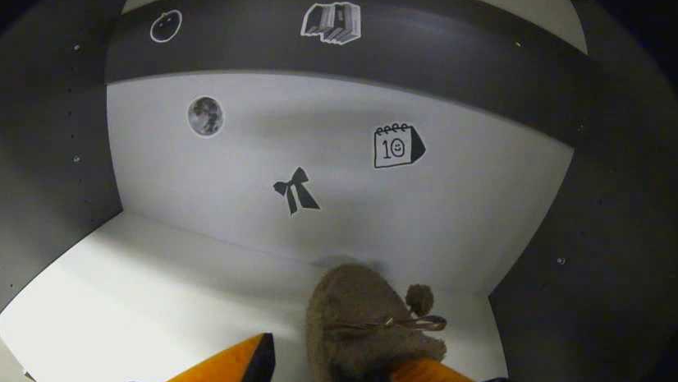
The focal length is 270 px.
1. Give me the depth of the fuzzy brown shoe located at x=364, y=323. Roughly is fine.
12 cm
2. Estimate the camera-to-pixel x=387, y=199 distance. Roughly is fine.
22 cm
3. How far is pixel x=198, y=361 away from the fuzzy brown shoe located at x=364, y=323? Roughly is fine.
14 cm
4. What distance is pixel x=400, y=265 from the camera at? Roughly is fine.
25 cm
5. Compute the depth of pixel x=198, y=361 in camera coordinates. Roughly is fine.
13 cm
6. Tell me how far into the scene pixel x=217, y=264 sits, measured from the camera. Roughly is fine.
24 cm
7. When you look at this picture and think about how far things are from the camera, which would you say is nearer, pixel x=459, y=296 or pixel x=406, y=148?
pixel x=406, y=148
